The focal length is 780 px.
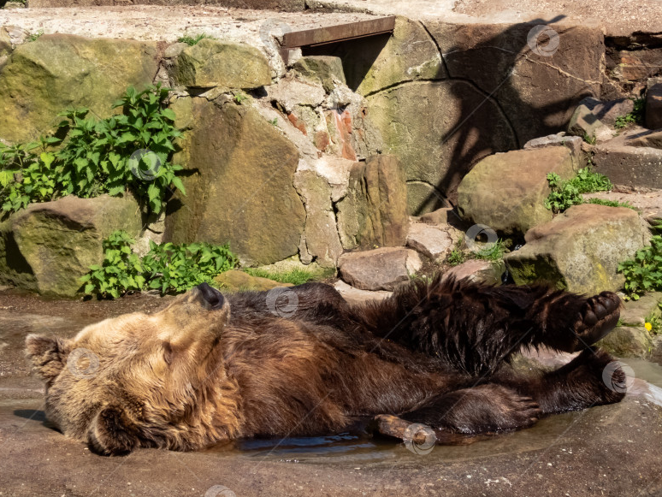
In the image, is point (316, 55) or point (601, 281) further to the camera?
point (316, 55)

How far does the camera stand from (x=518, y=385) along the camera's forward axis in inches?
163

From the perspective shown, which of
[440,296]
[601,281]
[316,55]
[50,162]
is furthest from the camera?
[316,55]

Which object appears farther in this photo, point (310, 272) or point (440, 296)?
point (310, 272)

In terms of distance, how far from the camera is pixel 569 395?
4.08m

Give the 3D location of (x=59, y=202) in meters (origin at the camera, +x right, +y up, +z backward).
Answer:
(-2.36, 0.40, -6.77)

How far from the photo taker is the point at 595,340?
13.1ft

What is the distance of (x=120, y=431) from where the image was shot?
3279 mm

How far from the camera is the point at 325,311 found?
4.44 m

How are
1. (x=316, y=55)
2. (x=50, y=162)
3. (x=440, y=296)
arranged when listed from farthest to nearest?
(x=316, y=55) > (x=50, y=162) > (x=440, y=296)

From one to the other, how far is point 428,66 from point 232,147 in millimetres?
2768

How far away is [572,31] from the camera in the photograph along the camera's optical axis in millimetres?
8032

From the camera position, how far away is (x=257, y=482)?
9.32 feet

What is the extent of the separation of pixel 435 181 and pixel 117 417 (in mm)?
6306

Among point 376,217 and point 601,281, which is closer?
point 601,281

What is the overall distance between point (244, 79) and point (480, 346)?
415cm

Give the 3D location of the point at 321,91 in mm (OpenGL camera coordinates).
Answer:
(-101, 1601, -7950)

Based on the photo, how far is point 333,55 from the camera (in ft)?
29.2

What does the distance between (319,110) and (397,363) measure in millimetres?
4273

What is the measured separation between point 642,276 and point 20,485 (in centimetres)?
459

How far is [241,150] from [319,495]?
4.84m

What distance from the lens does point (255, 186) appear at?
285 inches

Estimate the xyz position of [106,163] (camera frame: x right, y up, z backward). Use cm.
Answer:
(-202, 76, -699)
